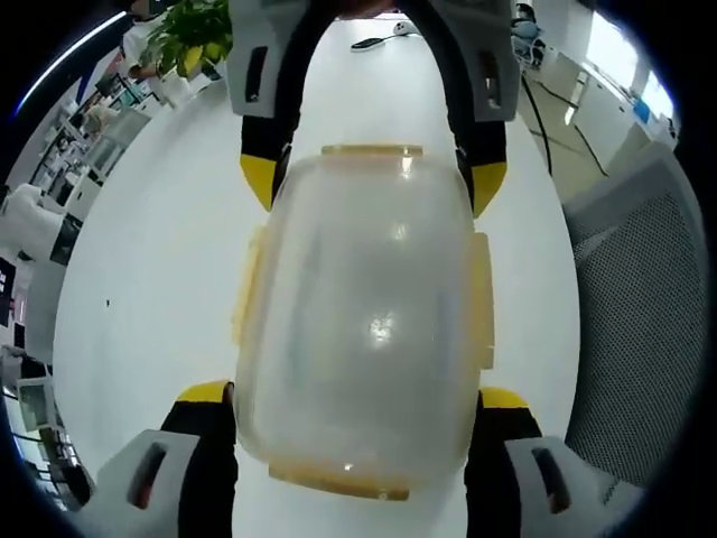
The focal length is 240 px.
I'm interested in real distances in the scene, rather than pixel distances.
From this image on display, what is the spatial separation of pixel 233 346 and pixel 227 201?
159mm

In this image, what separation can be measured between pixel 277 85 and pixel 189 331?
0.214 m

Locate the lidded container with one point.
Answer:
[359, 326]

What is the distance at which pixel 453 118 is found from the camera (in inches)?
3.17

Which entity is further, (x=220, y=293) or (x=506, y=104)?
(x=220, y=293)

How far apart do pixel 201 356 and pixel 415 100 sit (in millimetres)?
397

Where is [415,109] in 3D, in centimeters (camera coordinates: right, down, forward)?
(7.8, -22.0, 24.8)

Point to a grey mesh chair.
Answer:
(645,315)

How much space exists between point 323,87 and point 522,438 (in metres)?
0.454

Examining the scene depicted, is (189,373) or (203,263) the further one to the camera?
(203,263)

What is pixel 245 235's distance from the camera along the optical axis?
0.680 ft

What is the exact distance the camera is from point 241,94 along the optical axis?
0.066 m

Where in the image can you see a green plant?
(193, 33)

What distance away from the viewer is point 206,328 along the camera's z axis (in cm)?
18.1

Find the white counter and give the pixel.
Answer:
[146, 293]

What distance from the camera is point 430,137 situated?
22.5 centimetres

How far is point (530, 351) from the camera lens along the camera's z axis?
0.466 feet

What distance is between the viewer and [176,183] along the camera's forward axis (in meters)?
0.270

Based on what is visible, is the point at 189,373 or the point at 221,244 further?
the point at 221,244

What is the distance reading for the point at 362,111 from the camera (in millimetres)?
255

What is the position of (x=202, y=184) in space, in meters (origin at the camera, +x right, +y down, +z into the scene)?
(-0.205, -0.124, 0.251)
